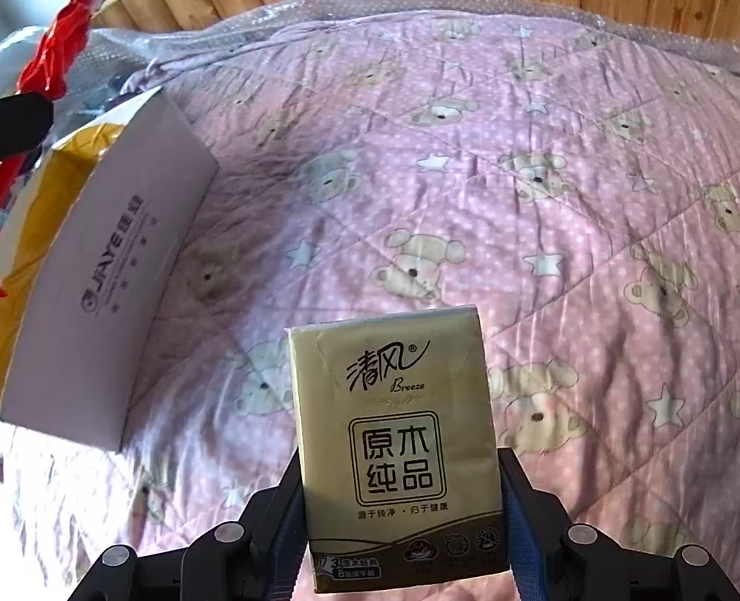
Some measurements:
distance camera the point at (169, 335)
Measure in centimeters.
30.8 centimetres
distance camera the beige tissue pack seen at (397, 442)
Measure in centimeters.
9.6 centimetres
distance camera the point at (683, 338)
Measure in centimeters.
20.1 centimetres
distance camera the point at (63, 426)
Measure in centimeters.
22.0 centimetres
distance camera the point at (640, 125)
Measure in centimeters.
29.4 centimetres
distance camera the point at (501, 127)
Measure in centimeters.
32.3 centimetres
